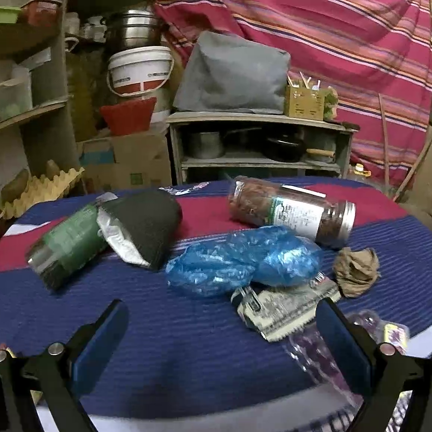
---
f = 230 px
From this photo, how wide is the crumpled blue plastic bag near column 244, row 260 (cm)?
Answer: 4.6
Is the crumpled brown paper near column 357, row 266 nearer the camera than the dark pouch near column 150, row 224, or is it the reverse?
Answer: crumpled brown paper
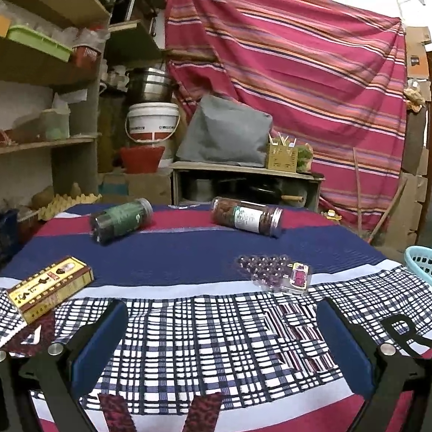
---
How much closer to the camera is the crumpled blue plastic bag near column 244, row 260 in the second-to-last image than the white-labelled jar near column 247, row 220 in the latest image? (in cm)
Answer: 26.5
